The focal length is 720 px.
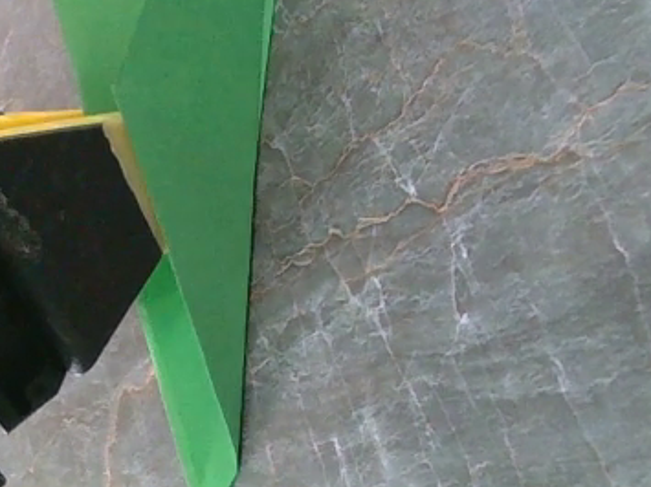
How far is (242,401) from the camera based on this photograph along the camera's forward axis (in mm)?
200

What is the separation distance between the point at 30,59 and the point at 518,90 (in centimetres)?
26.9

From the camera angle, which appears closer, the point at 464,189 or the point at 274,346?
the point at 464,189

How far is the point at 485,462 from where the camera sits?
0.469 feet

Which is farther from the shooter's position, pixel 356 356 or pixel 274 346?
pixel 274 346

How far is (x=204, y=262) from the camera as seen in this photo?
0.615 ft

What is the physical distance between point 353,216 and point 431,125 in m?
0.029

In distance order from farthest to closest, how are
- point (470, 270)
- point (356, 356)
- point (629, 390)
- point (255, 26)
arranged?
point (255, 26) → point (356, 356) → point (470, 270) → point (629, 390)

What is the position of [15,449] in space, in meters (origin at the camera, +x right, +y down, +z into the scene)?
(-0.153, 0.102, 0.336)

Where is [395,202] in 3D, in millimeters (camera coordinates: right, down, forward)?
(15, -9, 163)

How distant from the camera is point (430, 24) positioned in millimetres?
158

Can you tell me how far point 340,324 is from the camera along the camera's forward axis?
0.174 metres

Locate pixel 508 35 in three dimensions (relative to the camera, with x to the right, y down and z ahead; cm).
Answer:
(3.5, -4.0, 14.4)

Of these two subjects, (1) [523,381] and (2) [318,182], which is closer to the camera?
(1) [523,381]

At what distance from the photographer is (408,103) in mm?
161

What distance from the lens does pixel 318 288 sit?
18.0 centimetres

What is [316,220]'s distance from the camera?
0.181m

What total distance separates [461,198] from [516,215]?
0.013 meters

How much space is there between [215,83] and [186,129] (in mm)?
15

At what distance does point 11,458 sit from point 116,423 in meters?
0.120

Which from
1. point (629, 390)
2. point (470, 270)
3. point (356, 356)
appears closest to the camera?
point (629, 390)

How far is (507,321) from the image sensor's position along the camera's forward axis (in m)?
0.141

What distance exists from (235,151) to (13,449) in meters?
0.233
